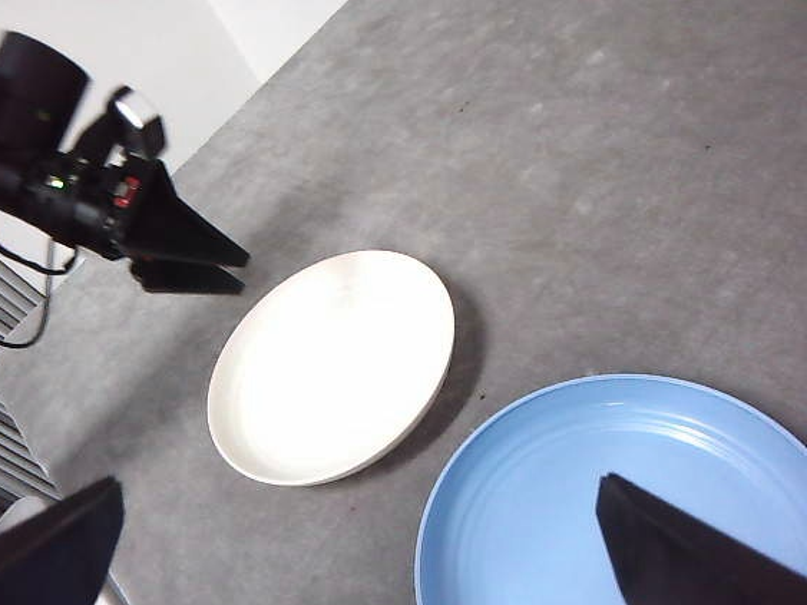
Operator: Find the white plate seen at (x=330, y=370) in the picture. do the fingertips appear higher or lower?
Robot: Lower.
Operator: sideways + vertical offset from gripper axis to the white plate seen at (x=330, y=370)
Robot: 2.2 centimeters left, 12.2 centimeters down.
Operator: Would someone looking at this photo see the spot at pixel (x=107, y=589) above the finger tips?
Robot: No.
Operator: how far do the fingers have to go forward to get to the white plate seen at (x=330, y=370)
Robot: 33.5 centimeters.
